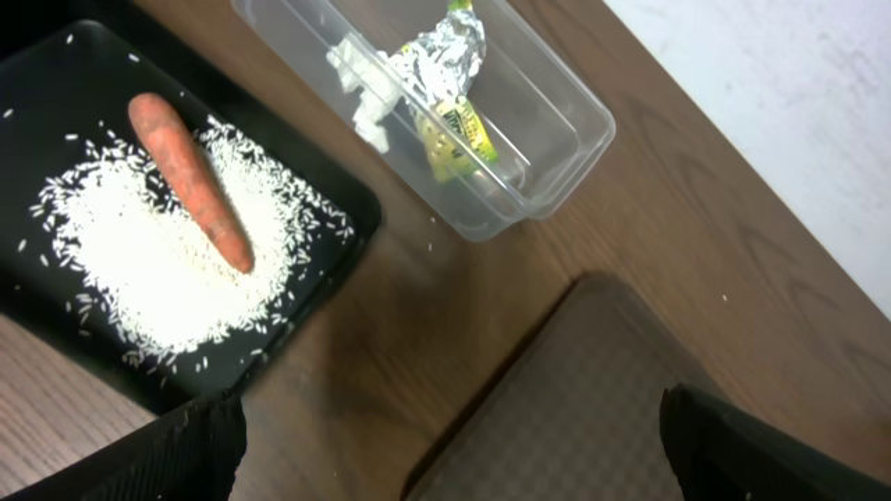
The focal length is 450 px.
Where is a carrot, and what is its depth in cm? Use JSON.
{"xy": [159, 127], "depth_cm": 28.7}
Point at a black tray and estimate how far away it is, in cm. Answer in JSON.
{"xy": [70, 84], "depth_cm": 30.3}
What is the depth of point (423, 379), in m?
0.34
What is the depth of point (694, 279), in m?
0.48
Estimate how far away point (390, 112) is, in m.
0.32
